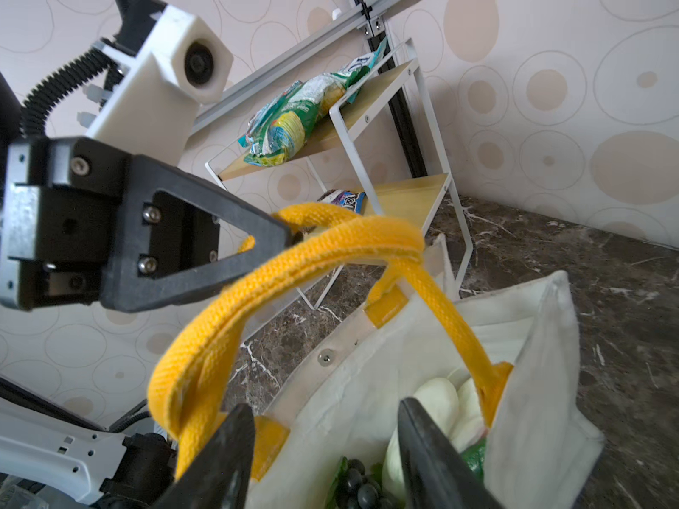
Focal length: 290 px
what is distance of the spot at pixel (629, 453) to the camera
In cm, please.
29.2 centimeters.
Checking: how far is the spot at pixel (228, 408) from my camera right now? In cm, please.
56.2 centimeters.
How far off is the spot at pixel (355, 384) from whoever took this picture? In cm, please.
27.0 centimeters.
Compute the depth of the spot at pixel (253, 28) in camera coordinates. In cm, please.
53.8 centimeters.
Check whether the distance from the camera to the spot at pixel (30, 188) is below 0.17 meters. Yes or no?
Yes.
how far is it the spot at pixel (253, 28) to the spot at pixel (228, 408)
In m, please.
0.700 meters.
